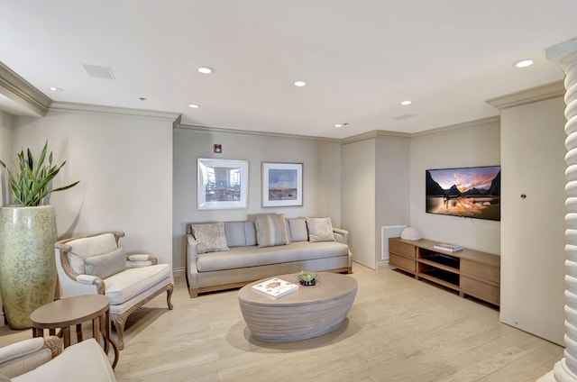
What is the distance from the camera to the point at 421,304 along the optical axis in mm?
3445

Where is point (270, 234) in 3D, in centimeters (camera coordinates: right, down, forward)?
(-30, 71, 449)

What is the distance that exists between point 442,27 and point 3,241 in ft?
13.2

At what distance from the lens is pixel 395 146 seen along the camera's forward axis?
493cm

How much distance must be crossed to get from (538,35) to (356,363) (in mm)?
2679

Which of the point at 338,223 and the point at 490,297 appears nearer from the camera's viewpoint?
the point at 490,297

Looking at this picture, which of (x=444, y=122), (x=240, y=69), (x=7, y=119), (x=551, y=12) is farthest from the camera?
(x=444, y=122)

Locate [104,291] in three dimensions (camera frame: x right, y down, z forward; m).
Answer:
(-1.68, 0.91, 2.53)

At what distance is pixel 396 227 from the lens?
497 centimetres

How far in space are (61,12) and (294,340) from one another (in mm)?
2947

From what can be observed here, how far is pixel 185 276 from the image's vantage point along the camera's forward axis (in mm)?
4434

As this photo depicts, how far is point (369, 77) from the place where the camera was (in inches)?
95.7

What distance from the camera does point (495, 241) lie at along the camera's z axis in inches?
148

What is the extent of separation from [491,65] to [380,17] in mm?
1241

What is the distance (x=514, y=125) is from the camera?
9.29 ft

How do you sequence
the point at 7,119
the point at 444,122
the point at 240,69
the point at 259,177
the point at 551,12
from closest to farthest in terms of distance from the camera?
1. the point at 551,12
2. the point at 240,69
3. the point at 7,119
4. the point at 444,122
5. the point at 259,177

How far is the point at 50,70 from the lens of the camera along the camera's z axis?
2.37 meters

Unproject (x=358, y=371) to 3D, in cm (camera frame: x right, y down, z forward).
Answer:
(55, 143, 220)

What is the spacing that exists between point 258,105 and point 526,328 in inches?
145

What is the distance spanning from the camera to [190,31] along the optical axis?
1727 millimetres

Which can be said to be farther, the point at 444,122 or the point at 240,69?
the point at 444,122

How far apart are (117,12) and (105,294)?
2.28m

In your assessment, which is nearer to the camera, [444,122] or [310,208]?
[444,122]
